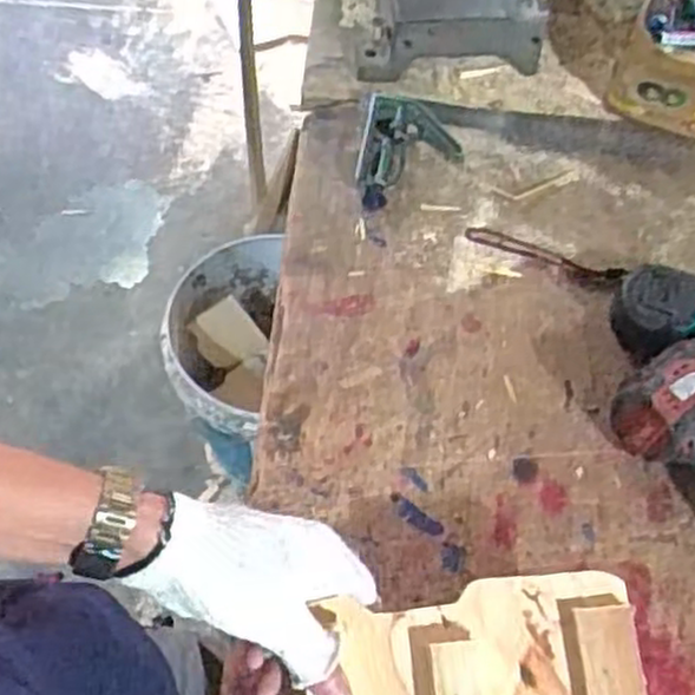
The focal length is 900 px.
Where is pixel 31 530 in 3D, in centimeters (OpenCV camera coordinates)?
(-14.8, 8.5, 41.3)

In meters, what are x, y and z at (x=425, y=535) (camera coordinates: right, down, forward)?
(0.051, 0.124, 0.591)

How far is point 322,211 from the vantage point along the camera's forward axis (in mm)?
715

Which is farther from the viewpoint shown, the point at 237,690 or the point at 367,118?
the point at 367,118

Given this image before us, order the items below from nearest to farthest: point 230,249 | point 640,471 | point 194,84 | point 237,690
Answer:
point 237,690, point 640,471, point 230,249, point 194,84

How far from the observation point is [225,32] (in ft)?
5.591

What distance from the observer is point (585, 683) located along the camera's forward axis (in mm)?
486

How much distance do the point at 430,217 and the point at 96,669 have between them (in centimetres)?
43.1

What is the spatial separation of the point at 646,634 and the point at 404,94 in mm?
472

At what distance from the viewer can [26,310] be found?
1.504 meters

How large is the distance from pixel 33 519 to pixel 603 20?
657mm

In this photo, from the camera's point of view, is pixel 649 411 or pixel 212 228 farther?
pixel 212 228

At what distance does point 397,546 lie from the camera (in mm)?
586

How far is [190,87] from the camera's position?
169.4 centimetres

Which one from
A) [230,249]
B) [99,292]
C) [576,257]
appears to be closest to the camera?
[576,257]

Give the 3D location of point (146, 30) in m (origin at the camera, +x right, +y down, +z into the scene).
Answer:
(-0.391, -0.617, 1.752)

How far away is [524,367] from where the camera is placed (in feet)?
2.138

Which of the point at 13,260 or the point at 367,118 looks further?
the point at 13,260

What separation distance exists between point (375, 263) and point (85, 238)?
100.0cm

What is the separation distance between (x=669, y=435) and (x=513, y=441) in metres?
0.102

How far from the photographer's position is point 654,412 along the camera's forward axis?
0.571m

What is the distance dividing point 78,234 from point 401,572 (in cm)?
116.8

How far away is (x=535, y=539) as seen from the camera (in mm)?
587
